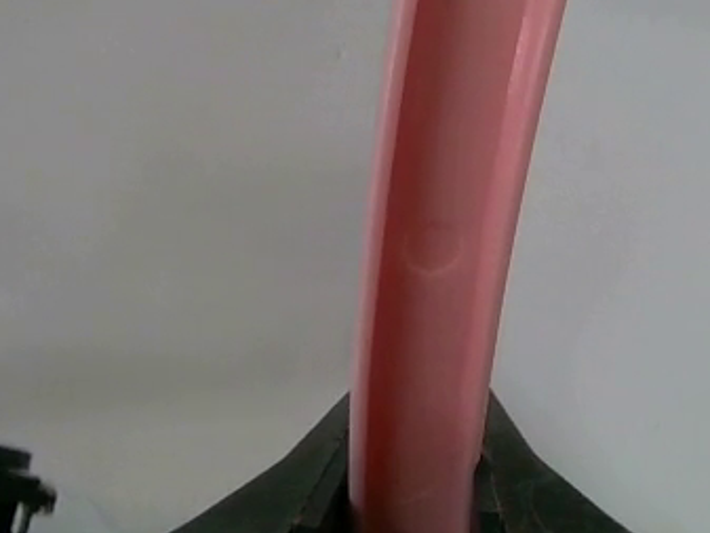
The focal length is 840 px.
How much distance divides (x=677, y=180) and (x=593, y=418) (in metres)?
0.177

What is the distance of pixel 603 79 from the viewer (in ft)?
2.196

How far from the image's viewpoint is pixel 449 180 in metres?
0.080

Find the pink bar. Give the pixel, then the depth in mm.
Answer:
(443,203), 81 mm

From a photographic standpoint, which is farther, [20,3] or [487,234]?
[20,3]

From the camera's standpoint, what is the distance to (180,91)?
69.9 cm

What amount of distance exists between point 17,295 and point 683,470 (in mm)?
531

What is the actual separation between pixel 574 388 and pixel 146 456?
41.1 cm

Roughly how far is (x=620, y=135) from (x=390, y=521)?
588 mm

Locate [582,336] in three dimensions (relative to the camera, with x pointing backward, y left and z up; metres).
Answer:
(-0.602, -0.168, -0.051)

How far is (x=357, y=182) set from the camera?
771 mm

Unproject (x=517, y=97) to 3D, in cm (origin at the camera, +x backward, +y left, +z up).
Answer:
(-7.6, -1.5, 1.6)

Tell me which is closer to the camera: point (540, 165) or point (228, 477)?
point (540, 165)

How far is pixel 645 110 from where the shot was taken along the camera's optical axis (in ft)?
2.009

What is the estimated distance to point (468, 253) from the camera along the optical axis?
0.083 m

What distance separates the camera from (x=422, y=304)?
85 mm

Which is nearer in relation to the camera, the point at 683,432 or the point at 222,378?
the point at 683,432

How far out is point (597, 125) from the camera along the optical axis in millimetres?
660
